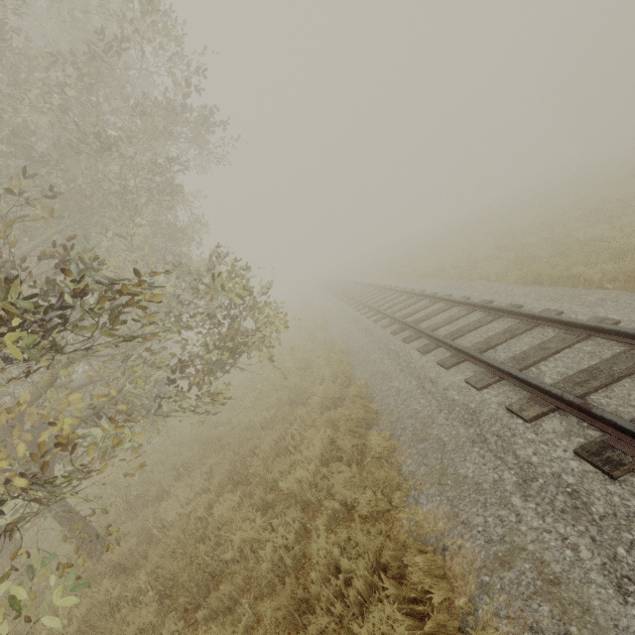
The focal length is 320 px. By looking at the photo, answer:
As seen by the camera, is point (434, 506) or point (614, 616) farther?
point (434, 506)

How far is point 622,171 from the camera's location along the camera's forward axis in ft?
62.3

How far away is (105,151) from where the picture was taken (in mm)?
6699

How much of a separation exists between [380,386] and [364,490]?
2.55 metres

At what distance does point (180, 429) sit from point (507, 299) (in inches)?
444

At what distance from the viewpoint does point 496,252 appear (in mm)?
14688

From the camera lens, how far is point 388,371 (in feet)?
24.8

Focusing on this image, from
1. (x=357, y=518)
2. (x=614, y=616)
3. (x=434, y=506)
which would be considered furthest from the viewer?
(x=357, y=518)

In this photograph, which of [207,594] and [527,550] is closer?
[527,550]

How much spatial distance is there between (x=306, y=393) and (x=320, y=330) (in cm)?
693

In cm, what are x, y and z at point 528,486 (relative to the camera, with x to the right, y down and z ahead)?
(224, 180, 338)

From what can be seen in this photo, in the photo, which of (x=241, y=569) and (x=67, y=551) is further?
(x=67, y=551)

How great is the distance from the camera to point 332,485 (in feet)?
17.6

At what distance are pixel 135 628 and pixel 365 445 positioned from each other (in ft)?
13.2

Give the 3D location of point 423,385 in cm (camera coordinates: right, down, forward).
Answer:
(207, 133, 621)

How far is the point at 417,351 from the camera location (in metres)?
7.53

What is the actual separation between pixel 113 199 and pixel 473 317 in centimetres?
877

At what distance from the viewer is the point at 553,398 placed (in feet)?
13.3

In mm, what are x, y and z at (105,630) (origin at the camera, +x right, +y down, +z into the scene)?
(-3135, 4633, 4699)

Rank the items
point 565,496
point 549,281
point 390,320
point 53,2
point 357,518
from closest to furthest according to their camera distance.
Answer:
1. point 565,496
2. point 357,518
3. point 53,2
4. point 549,281
5. point 390,320

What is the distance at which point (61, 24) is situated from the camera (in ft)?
29.3

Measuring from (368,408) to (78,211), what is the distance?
8.34m

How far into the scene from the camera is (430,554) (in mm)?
3273
